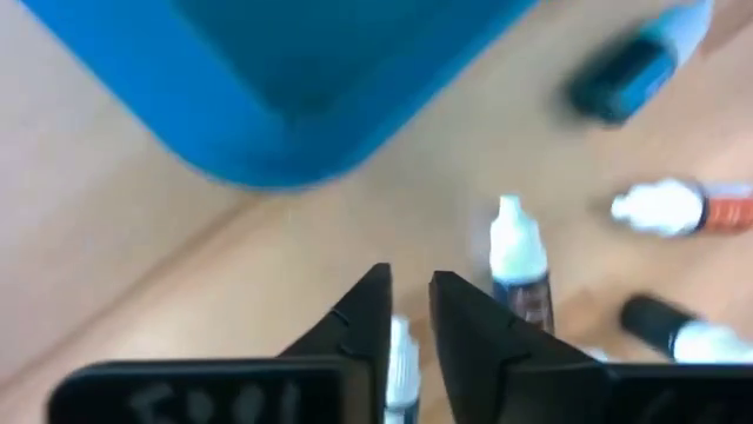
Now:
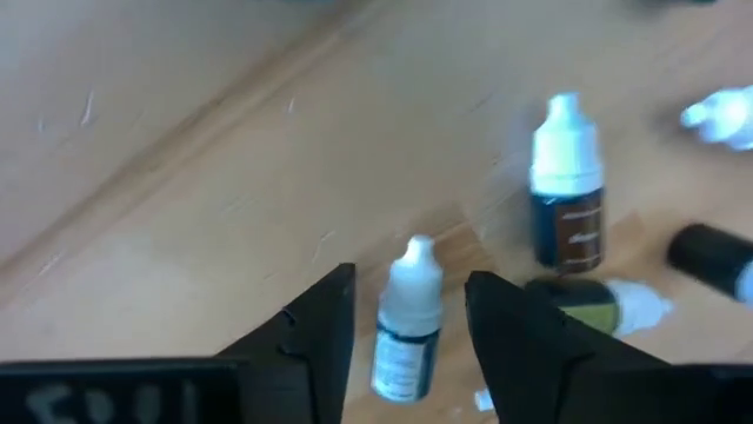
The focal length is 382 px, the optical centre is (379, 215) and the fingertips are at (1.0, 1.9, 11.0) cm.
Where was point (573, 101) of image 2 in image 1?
[517, 204]
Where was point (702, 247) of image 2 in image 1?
[645, 317]
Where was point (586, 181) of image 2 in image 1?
[533, 267]
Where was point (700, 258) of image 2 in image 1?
[645, 325]
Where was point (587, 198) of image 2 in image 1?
[536, 280]
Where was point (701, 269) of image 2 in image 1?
[647, 333]
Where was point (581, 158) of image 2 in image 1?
[528, 247]
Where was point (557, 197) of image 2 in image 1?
[511, 280]
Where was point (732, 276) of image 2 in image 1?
[669, 338]
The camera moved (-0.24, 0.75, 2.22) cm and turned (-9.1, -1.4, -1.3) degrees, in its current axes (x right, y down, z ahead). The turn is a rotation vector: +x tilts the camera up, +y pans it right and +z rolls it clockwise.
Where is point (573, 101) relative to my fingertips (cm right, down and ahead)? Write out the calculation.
Same point in image 1: (517, 204)
Lens distortion: small
Corrected for the turn = (517, 204) rotated by (9.1, 1.4, 1.3) degrees = (531, 145)
Shift in y = 145 - 101 = 44 px
Pixels from centre = 145 - 215 = -70 px
Depth = (focal length * move down - pixels from centre * move ahead) / shift = (382 * 0.75 - (-70) * 2.22) / 44 = (286.5 - (-155.4)) / 44 = 441.9 / 44 = 10.0 cm
Right of the camera = (x - centre x) * depth / focal length = (573 - 379) * 10.0 / 382 = 5.1 cm
Down from the camera = (y - centre y) * depth / focal length = (101 - 215) * 10.0 / 382 = -3.0 cm
From the fingertips = (right, down, depth) - fingertips = (5.1, -3.0, 10.0) - (1.0, 1.9, 11.0) = (4.1, -4.9, -1.0) cm
Would the fingertips close on that exact spot? no
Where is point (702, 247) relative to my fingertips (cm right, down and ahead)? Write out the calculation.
Same point in image 1: (645, 317)
Lens distortion: small
Corrected for the turn = (645, 317) rotated by (9.1, 1.4, 1.3) degrees = (649, 261)
Shift in x = 649 - 702 = -53 px
Pixels from centre = 649 - 379 = 270 px
Depth = (focal length * move right - pixels from centre * move ahead) / shift = (382 * (-0.24) - 270 * 2.22) / (-53) = (-91.68 - 599.4) / (-53) = -691.08 / (-53) = 13.0 cm
Right of the camera ~ 11.2 cm
Down from the camera ~ 1.1 cm
From the fingertips = (right, down, depth) - fingertips = (11.2, 1.1, 13.0) - (1.0, 1.9, 11.0) = (10.2, -0.8, 2.0) cm
Would the fingertips close on that exact spot? no
